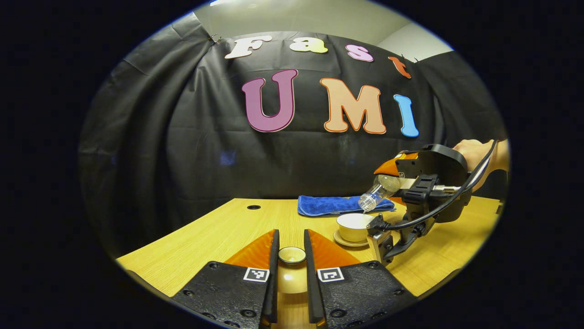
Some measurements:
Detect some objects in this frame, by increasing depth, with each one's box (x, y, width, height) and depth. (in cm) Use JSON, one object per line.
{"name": "white cup", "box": [337, 213, 38, 29], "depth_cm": 22.7}
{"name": "blue towel", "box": [297, 196, 99, 21], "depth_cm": 44.5}
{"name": "purple letter U", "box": [242, 69, 56, 63], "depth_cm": 58.1}
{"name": "blue letter I", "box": [394, 95, 25, 42], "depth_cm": 59.1}

